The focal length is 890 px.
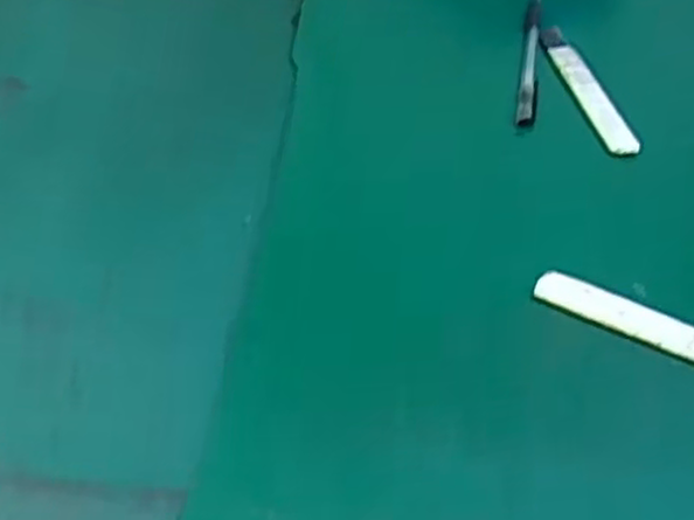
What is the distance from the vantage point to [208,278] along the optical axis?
0.515 metres

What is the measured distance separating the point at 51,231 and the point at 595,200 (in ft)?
1.123

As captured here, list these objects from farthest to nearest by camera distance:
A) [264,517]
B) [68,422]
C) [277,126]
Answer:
1. [277,126]
2. [68,422]
3. [264,517]

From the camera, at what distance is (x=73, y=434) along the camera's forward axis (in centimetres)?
45.1

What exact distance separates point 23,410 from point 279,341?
0.448ft

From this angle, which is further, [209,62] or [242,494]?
[209,62]

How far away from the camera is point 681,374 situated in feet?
1.553

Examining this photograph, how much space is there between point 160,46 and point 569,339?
1.223 ft

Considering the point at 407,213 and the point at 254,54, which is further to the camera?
the point at 254,54

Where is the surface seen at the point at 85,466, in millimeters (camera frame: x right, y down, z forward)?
(-128, 102, 438)

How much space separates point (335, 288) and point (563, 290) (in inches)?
5.19

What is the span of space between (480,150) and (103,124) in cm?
25.6

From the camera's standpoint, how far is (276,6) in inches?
27.49

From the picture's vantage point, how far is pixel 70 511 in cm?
42.3

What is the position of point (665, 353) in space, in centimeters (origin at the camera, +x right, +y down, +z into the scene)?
(17.3, 5.1, 47.9)

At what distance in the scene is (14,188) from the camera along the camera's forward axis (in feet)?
1.858

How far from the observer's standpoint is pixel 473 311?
1.684ft

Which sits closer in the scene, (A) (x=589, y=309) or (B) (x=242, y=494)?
(B) (x=242, y=494)

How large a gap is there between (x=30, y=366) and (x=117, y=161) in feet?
0.525

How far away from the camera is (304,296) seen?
51.4 cm

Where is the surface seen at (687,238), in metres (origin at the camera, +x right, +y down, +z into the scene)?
(0.211, -0.013, 0.547)

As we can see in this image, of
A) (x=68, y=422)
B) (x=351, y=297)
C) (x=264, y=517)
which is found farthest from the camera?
(x=351, y=297)

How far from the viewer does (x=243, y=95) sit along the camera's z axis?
628 millimetres
